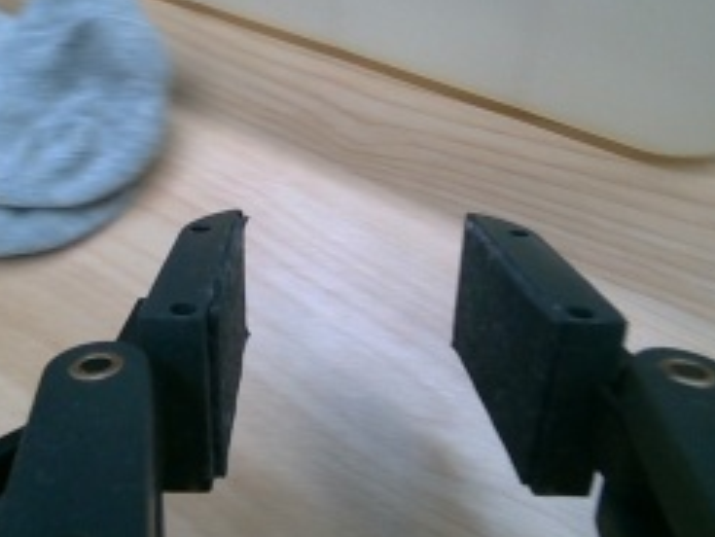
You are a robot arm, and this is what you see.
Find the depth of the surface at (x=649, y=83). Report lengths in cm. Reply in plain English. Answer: The z-distance from the camera to the surface at (x=649, y=83) is 15 centimeters.
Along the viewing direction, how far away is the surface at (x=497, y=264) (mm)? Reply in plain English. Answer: Relative to the camera, the surface at (x=497, y=264) sits at a depth of 92 millimeters.
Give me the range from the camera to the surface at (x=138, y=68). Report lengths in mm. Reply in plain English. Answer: The distance between the lens and the surface at (x=138, y=68) is 160 millimeters.
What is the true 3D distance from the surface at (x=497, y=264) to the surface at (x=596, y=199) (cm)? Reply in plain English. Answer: The vector from the surface at (x=497, y=264) to the surface at (x=596, y=199) has a length of 8 centimeters.
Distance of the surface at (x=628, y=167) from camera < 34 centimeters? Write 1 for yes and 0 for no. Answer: 1
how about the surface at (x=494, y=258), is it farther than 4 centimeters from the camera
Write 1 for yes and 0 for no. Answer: 1
